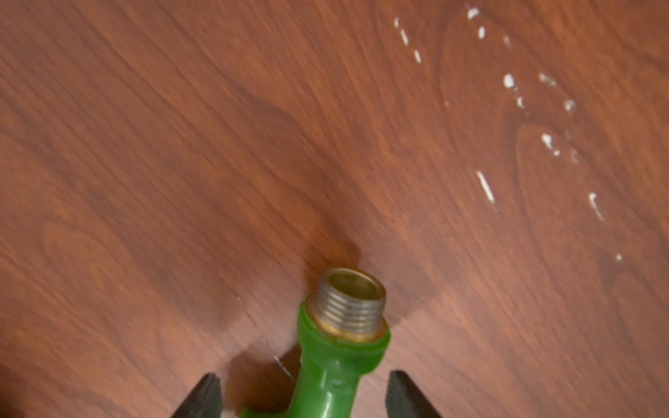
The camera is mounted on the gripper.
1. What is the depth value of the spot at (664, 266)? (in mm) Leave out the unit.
117
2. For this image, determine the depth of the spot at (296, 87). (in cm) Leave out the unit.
10
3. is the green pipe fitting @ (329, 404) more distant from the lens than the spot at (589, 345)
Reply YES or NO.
NO
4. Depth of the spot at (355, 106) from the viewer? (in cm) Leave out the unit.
10
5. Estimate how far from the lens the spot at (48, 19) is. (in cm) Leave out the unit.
9
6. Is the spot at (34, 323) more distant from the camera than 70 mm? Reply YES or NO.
YES
